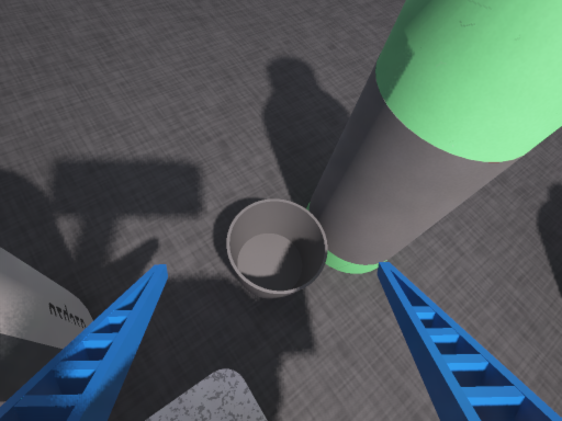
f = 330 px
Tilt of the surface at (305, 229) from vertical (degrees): 9°
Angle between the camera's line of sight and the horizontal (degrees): 60°
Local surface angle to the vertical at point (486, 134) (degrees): 0°
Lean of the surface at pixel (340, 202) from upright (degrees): 0°
